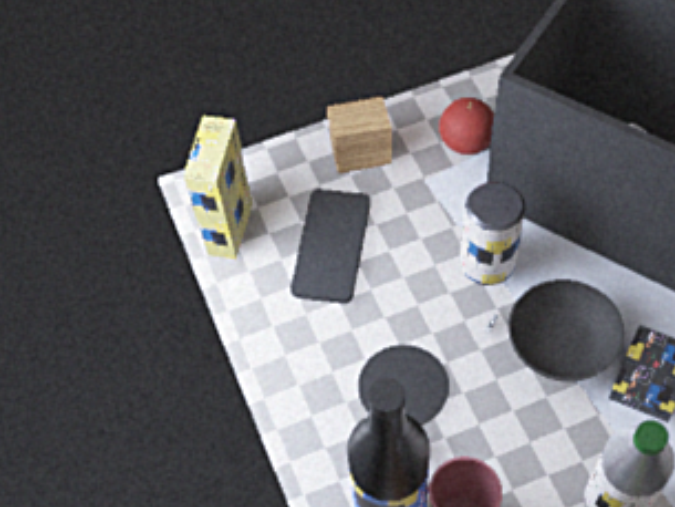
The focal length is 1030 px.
Operator: Compute the depth of the bottle at (388, 470) in camera coordinates. Round it.
Robot: 0.9m
Operator: Looking at this photo, what's the depth of the spot at (335, 253)? Round it.
Robot: 1.2m
Operator: What's the depth of the spot at (80, 401) in this frame? Round it.
Robot: 2.1m
Operator: how far apart the bottle at (388, 470) and the spot at (277, 120)
Round it.
Robot: 1.7m
